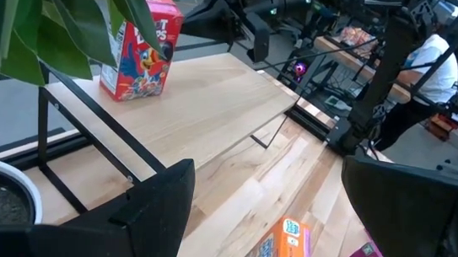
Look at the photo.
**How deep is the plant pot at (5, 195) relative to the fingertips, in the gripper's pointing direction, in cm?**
10.5 centimeters or so.

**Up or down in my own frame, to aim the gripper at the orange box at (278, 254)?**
It's down.

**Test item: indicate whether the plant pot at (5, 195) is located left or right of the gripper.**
Easy: left.

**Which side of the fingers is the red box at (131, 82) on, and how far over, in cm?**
Estimate: 15.2 centimeters to the left.

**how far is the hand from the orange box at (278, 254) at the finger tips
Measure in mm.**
I'd put it at 242 millimeters.

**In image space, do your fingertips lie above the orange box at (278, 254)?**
Yes.

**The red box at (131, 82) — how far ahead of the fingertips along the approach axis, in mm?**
Around 246 millimeters to go.

